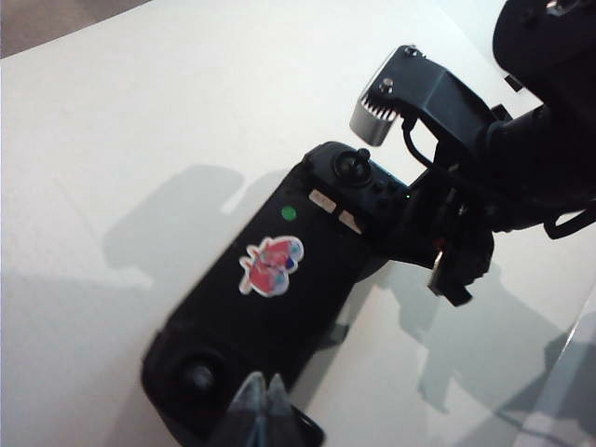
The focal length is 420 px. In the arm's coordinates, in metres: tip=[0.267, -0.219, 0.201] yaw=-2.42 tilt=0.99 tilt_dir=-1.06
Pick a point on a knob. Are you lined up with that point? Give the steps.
Knob: pixel (197, 377)
Going straight down, the gripper lands at: (202, 411)
Error right in the image ≈ -0.005 m
Error up in the image ≈ 0.016 m
Image right, in the arm's axes = (cos(yaw), sin(yaw)) = (cos(-2.42), sin(-2.42)) = (-0.751, -0.661)
Image up, in the arm's axes = (-sin(yaw), cos(yaw)) = (0.661, -0.751)
Move = error right · image right + error up · image up = -0.005 · (-0.751, -0.661) + 0.016 · (0.661, -0.751) = (0.014, -0.009) m
Goal = tip + move = (0.267, -0.219) + (0.014, -0.009) = (0.281, -0.228) m
Length of the move = √(0.014² + (-0.009)²) = 0.017 m
Lined up (within 0.02 m)? 0.017 < 0.02, so yes
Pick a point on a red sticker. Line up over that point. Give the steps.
Red sticker: pixel (271, 265)
Going straight down, the gripper lands at: (202, 411)
Error right in the image ≈ 0.033 m
Error up in the image ≈ 0.084 m
Image right, in the arm's axes = (cos(yaw), sin(yaw)) = (cos(-2.42), sin(-2.42)) = (-0.751, -0.661)
Image up, in the arm's axes = (-sin(yaw), cos(yaw)) = (0.661, -0.751)
Move = error right · image right + error up · image up = 0.033 · (-0.751, -0.661) + 0.084 · (0.661, -0.751) = (0.031, -0.085) m
Goal = tip + move = (0.267, -0.219) + (0.031, -0.085) = (0.298, -0.304) m
Length of the move = √(0.031² + (-0.085)²) = 0.090 m
Lined up to begin with (within 0.02 m)? 0.090 ≥ 0.02, so no
